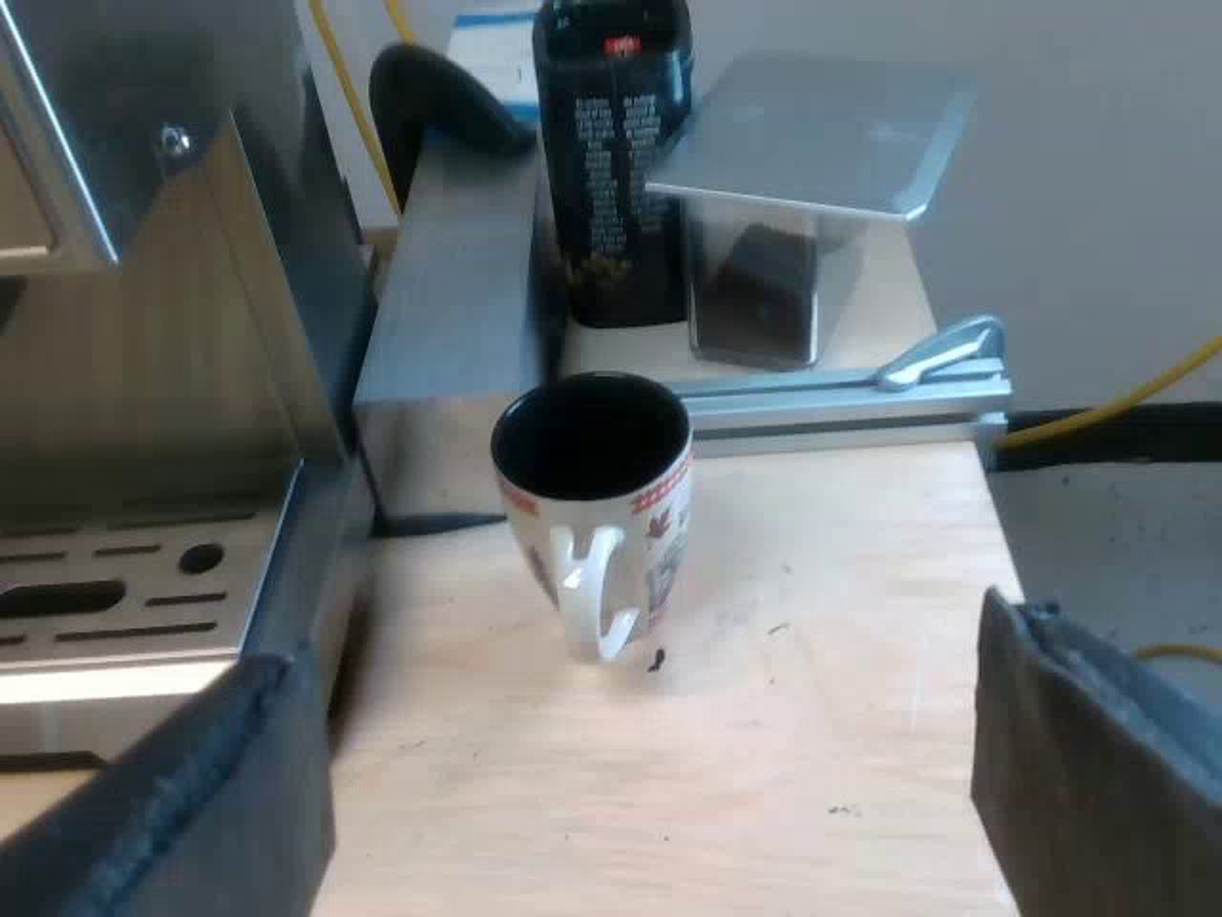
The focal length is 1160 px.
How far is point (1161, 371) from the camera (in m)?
1.515
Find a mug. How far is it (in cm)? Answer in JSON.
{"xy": [592, 449], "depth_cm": 51.1}
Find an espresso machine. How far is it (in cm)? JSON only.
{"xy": [188, 306], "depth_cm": 48.6}
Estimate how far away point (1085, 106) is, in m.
1.284
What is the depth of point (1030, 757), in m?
0.098
